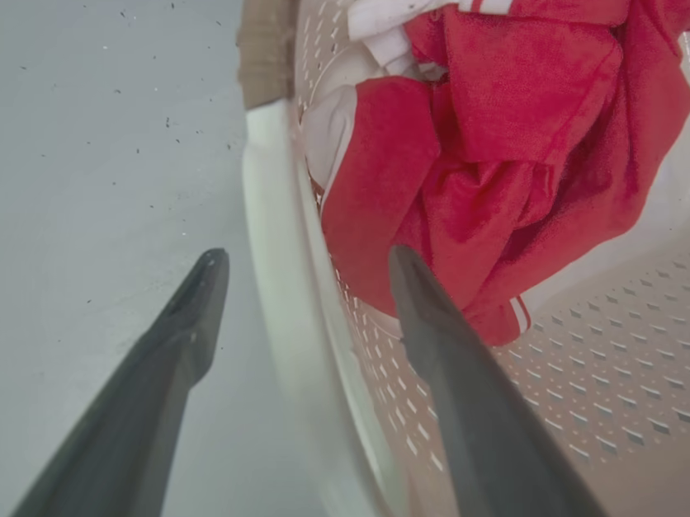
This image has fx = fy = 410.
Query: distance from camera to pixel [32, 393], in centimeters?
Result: 25.8 cm
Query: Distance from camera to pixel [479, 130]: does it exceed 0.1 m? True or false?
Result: True
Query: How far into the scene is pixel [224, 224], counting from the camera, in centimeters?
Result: 24.8 cm
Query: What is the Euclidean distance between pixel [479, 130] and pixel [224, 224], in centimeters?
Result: 15.4 cm
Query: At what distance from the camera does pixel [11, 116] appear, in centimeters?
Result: 21.6 cm
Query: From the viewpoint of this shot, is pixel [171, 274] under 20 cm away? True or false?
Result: False
